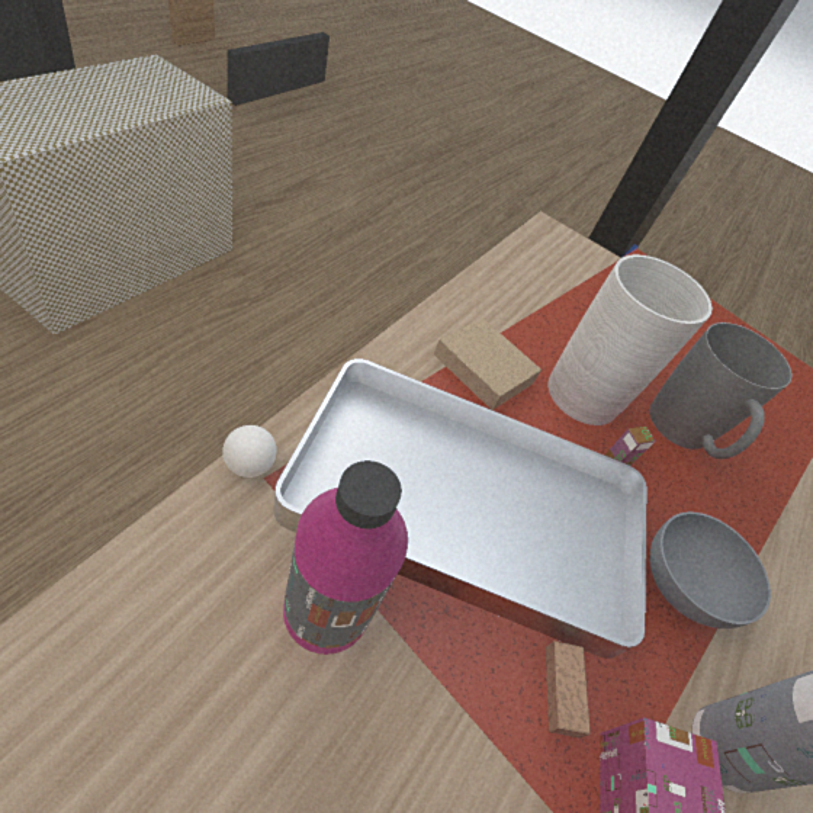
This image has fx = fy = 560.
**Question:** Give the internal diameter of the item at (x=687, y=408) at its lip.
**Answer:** 8.1 cm

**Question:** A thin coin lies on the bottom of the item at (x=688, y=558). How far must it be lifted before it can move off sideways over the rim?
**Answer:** 4.0 cm

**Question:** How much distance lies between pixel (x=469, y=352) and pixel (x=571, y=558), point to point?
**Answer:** 21.5 cm

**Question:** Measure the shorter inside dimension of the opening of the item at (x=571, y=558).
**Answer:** 15.7 cm

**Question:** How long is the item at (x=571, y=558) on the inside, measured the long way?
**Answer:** 27.8 cm

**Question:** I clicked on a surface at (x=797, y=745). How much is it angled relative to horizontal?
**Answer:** 90°

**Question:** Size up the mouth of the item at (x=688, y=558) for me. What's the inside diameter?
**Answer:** 8.7 cm

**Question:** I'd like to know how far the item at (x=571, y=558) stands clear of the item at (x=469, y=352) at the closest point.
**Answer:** 2.9 cm

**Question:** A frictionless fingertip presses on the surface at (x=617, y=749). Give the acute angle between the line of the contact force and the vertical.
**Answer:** 90°

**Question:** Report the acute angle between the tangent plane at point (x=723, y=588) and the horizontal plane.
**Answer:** 42°

